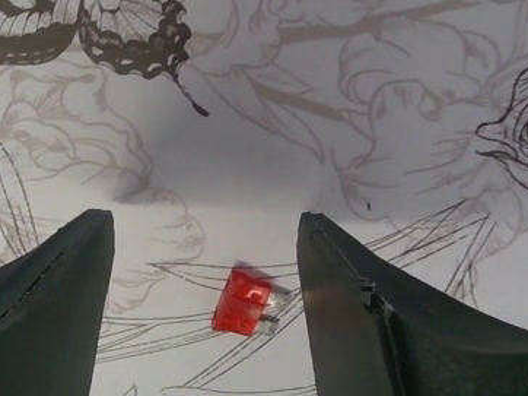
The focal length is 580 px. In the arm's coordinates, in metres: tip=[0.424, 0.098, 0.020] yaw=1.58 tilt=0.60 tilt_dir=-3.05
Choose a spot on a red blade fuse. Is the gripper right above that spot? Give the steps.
Red blade fuse: at (248, 298)
Going straight down, the gripper lands at: (194, 210)
Offset right in the picture ~ 0.016 m
Offset up in the picture ~ -0.027 m
Picture right, in the arm's axes = (cos(yaw), sin(yaw)) = (cos(1.58), sin(1.58)) = (-0.009, 1.000)
Picture up, in the arm's axes = (-sin(yaw), cos(yaw)) = (-1.000, -0.009)
Move = offset right * picture right + offset up * picture up = 0.016 * (-0.009, 1.000) + (-0.027) * (-1.000, -0.009) = (0.027, 0.016) m
Target = tip + move = (0.424, 0.098) + (0.027, 0.016) = (0.451, 0.114) m
Distance to move = sqrt(0.027**2 + 0.016**2) = 0.031 m
Lined up (within 0.02 m)? 0.031 >= 0.02, so no
